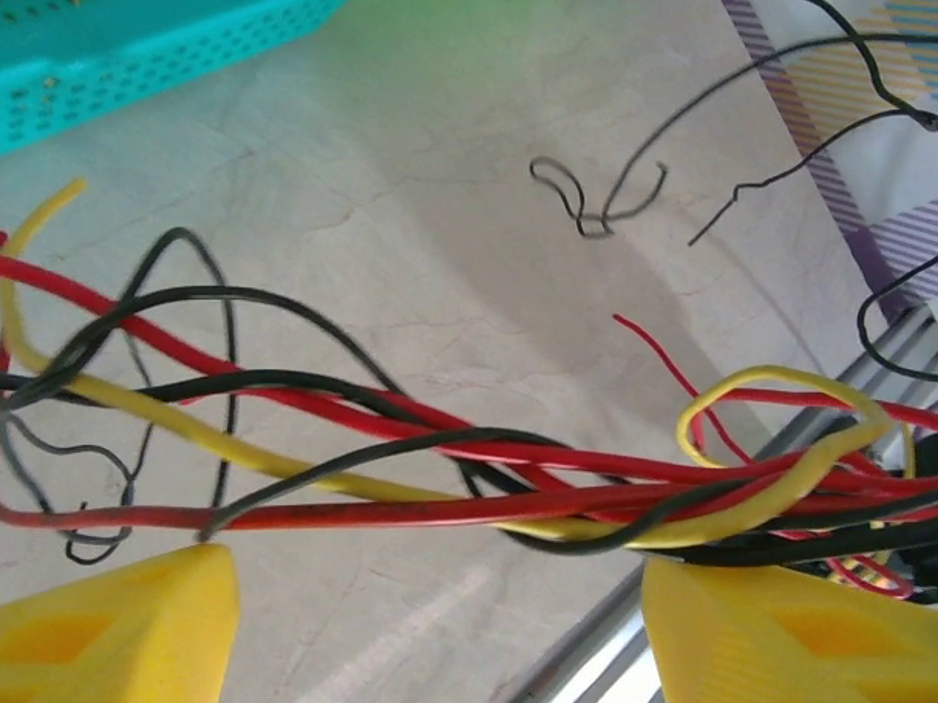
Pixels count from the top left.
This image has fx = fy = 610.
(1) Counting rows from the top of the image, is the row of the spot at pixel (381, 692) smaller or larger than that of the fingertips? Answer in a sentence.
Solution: The row number is larger for the spot at pixel (381, 692).
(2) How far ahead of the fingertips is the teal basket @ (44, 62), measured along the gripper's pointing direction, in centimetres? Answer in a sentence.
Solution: Along where the gripper points, the separation between its tips and the teal basket @ (44, 62) is 10.2 cm.
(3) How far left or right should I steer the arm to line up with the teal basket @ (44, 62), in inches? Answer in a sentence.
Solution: The off-center distance of the teal basket @ (44, 62) from the gripper centerline is 4.0 in left.
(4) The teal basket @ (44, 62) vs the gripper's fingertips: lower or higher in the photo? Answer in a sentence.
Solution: The teal basket @ (44, 62) is higher in the photo.
